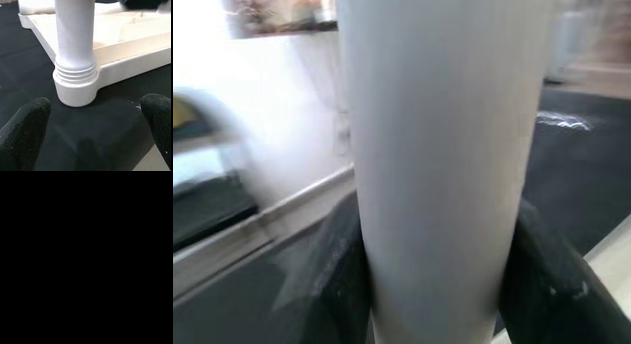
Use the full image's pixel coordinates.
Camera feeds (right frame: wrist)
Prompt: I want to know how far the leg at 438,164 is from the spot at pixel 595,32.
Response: 111.7 centimetres

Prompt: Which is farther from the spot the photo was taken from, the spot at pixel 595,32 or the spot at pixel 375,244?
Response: The spot at pixel 595,32

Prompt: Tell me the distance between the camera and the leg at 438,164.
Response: 5.1 centimetres

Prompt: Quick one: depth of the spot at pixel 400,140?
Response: 5.1 centimetres

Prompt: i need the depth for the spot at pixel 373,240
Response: 6.1 centimetres

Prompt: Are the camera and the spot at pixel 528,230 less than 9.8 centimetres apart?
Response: Yep

